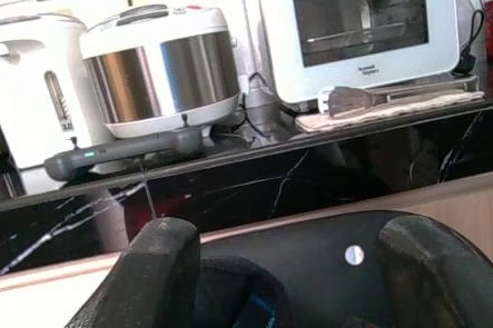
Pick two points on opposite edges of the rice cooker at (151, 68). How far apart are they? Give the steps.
Actual size ≈ 21.8 cm
Endpoints: (92, 79), (234, 54)
Size in the image = √((234 - 92)² + (79 - 54)²) = 144 px
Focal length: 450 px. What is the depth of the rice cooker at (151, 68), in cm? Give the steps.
Depth = focal length × actual size / size in the image = 450 × 21.8 / 144 = 68.1 cm
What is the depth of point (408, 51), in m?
0.706
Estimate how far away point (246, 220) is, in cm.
53.7
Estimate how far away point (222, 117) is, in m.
0.688
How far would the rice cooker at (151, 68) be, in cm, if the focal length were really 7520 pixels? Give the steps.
Depth = focal length × actual size / size in the image = 7520 × 21.8 / 144 = 1138.4 cm
